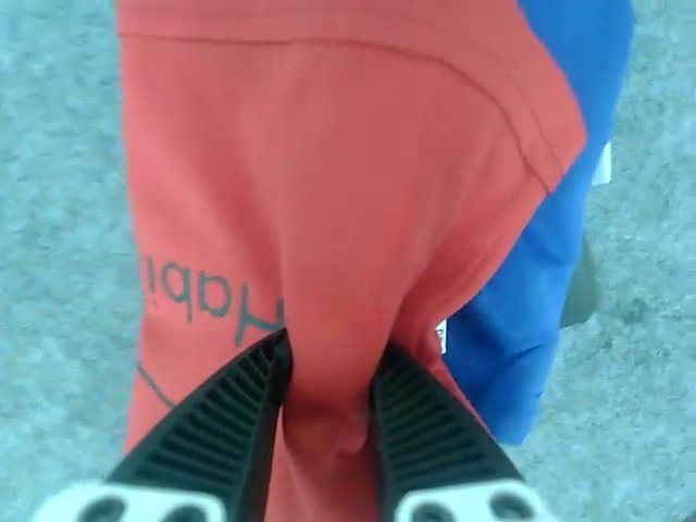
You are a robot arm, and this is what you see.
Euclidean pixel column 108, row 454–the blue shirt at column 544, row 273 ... 23.5 cm.
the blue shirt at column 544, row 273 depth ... 14.6 cm.
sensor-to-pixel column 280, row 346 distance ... 12.1 cm.
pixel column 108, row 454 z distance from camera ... 25.5 cm.
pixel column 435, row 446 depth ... 8.9 cm.
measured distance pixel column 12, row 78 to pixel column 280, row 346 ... 19.9 cm.
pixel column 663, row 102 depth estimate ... 21.3 cm.
